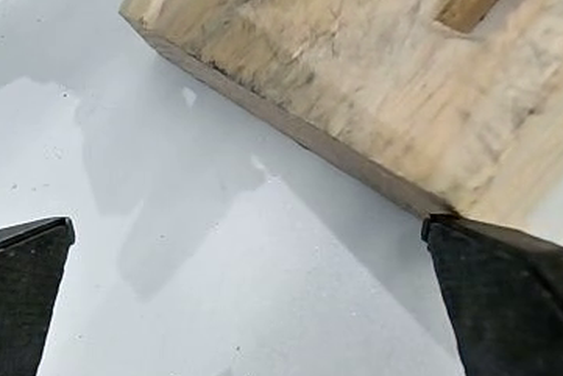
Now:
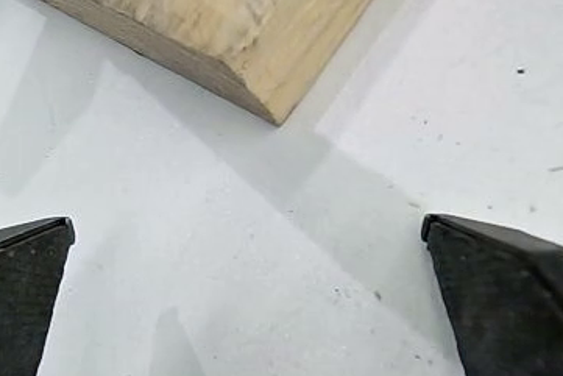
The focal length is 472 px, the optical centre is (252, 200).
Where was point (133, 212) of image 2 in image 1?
[309, 295]
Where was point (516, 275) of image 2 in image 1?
on the gripper
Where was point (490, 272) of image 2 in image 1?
on the gripper
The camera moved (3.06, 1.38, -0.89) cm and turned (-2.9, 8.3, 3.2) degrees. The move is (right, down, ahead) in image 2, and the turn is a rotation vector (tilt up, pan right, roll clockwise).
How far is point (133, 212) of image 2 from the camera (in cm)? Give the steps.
Same point in image 1: (309, 295)
Lens distortion: small
With the camera's turn undone = (309, 295) rotated by (2.9, -8.3, -3.2) degrees = (245, 268)
Disparity in x = 245 - 133 = 112 px
Pixels from centre = 245 - 252 = -7 px
Depth = (focal length * move right - pixels from centre * move ahead) / disparity = (472 * 3.06 - (-7) * (-0.89)) / 112 = (1444.32 - 6.23) / 112 = 1438.09 / 112 = 12.8 cm
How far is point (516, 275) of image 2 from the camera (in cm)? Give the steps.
Same point in image 1: it moves with the camera, so can't triangulate
Estimated depth ≈ 6.8 cm
